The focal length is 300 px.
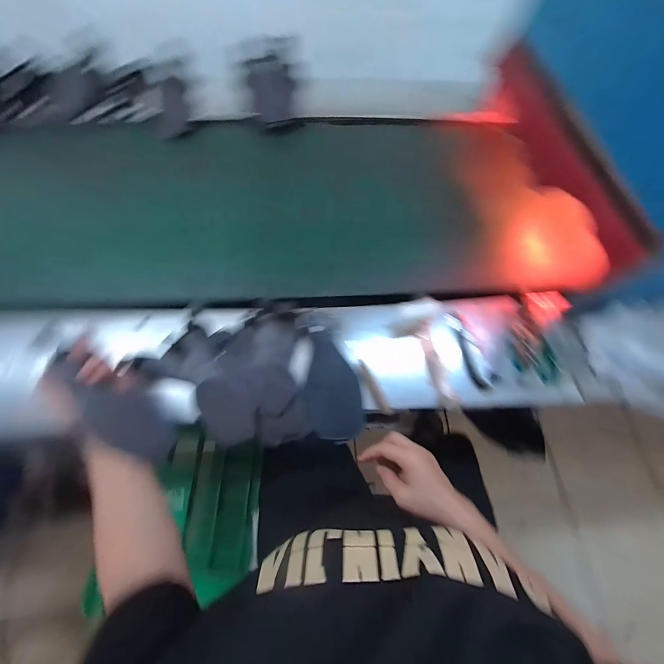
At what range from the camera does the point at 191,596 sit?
1.195ft

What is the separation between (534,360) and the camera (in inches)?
20.62

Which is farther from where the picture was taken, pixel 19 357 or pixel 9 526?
pixel 9 526

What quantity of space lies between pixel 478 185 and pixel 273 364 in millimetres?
587

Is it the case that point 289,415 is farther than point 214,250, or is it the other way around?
point 214,250

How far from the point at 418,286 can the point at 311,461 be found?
47.9cm

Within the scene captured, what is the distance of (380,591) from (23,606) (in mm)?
1625

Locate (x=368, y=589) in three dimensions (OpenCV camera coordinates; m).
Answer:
(0.030, 0.209, 0.245)

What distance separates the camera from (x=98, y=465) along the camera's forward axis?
396 millimetres

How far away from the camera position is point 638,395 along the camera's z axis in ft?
1.755

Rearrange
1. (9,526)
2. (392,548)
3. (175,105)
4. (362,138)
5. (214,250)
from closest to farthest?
(392,548)
(362,138)
(175,105)
(214,250)
(9,526)

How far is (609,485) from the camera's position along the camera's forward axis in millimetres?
1503

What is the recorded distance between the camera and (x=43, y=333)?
2.618 ft

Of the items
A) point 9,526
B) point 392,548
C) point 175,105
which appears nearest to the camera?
point 392,548

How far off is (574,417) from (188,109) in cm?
219.1

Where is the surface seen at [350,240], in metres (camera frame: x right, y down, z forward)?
(0.047, -0.238, 0.787)

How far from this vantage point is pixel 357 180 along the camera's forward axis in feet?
2.440

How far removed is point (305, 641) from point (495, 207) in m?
0.760

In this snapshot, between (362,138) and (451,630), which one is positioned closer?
(451,630)

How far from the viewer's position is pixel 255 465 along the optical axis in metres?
0.677

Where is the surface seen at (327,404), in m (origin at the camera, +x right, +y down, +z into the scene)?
(-0.007, 0.122, 0.508)

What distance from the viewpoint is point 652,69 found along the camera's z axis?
1.427 feet

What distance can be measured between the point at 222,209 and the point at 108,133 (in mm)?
335
